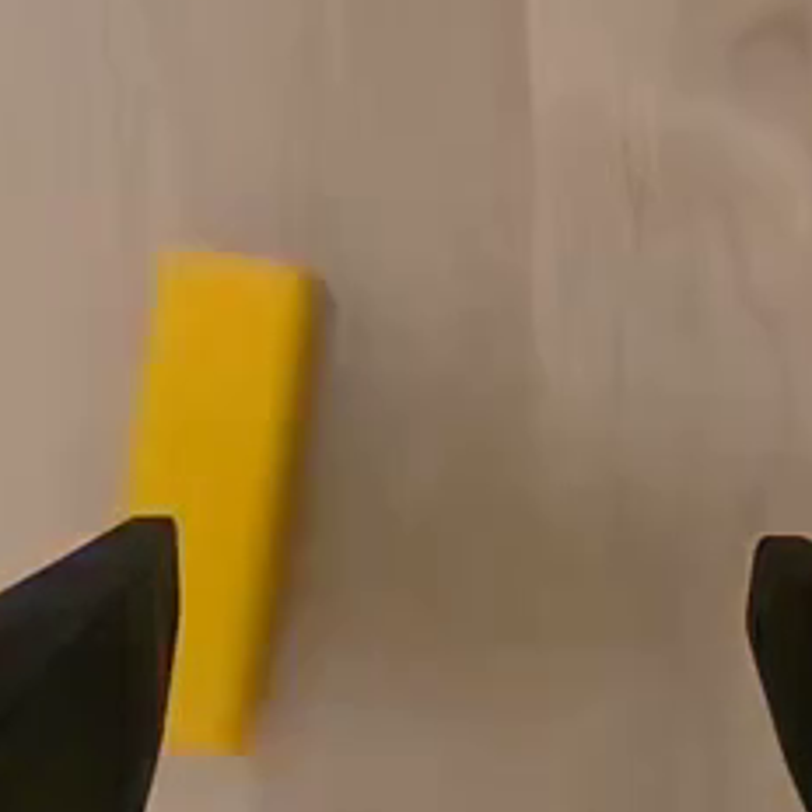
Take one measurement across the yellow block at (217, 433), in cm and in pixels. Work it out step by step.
Actual size: about 7.7 cm
Edges: (171, 750), (244, 258)
Size in pixels = sqrt((244 - 171)^2 + (750 - 258)^2) = 497 px
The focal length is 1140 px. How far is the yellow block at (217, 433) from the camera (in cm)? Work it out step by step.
Depth = focal length * actual size / size in pixels = 1140 * 7.7 / 497 = 17.7 cm
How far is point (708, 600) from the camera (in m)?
0.187
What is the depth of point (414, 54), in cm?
19.1
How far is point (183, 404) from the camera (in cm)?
18.0
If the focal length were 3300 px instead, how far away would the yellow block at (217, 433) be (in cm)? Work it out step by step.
Depth = focal length * actual size / size in pixels = 3300 * 7.7 / 497 = 51.1 cm
